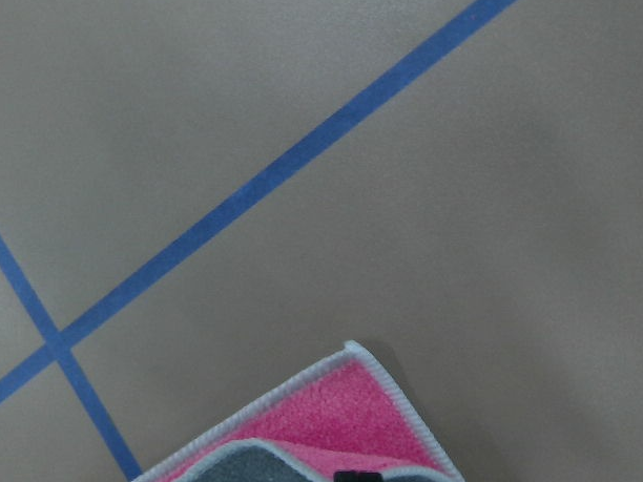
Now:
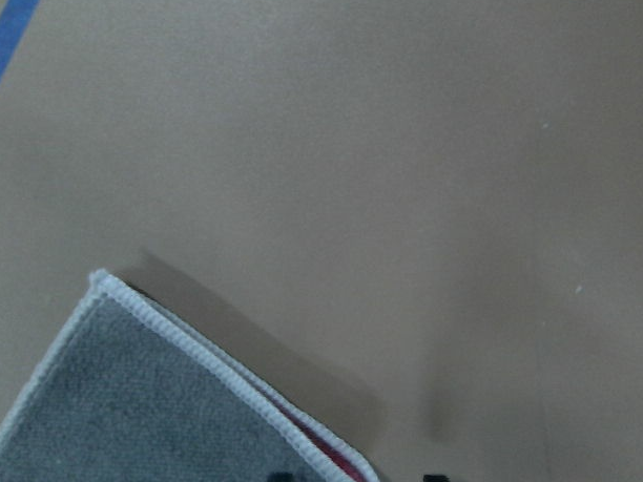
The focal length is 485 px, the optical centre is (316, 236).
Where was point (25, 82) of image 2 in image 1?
[328, 170]
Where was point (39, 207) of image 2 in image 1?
[299, 265]
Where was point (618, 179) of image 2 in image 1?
out of view
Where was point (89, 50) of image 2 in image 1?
[390, 168]
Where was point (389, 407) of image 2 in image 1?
out of view
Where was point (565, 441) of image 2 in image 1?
out of view
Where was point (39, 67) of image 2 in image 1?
[344, 164]
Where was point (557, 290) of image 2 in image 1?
out of view
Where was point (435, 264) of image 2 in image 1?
[608, 436]
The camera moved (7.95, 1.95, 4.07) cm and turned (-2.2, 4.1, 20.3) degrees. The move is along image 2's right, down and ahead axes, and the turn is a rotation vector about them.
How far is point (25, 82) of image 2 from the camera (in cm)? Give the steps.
Match in image 1: (328, 170)
Lens distortion: small
Without the rotation = (328, 170) rotated by (2.2, -4.1, -20.3) degrees = (267, 157)
Shift in x = 267 - 25 = 242 px
Pixels from centre = 267 - 316 = -49 px
Depth = (focal length × move right - pixels from centre × move ahead) / shift = (485 × 7.95 - (-49) × 4.07) / 242 = (3855.75 - (-199.43)) / 242 = 4055.18 / 242 = 16.8 cm
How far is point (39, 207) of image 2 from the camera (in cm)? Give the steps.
Match in image 1: (299, 265)
Lens distortion: small
Without the rotation = (299, 265) rotated by (2.2, -4.1, -20.3) degrees = (273, 257)
Shift in x = 273 - 39 = 234 px
Pixels from centre = 273 - 316 = -43 px
Depth = (focal length × move right - pixels from centre × move ahead) / shift = (485 × 7.95 - (-43) × 4.07) / 234 = (3855.75 - (-175.01)) / 234 = 4030.76 / 234 = 17.2 cm
